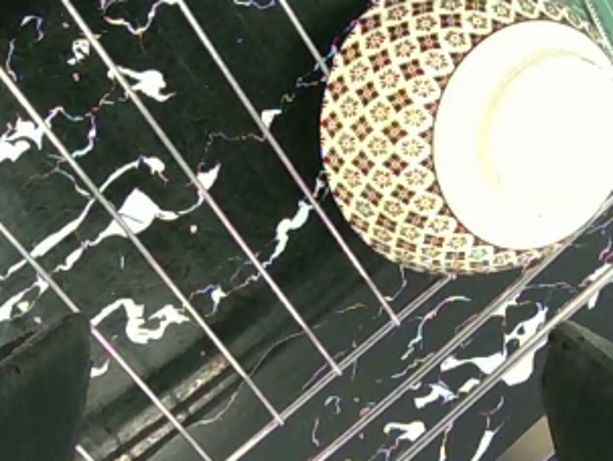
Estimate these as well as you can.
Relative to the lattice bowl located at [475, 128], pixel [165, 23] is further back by 46 mm.
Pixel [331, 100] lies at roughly 278 mm from the camera.
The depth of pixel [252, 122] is 305 mm.
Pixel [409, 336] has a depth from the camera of 346 mm.
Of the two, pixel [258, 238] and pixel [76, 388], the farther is pixel [258, 238].
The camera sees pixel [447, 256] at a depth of 274 mm.
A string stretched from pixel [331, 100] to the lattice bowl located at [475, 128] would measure 58 mm.
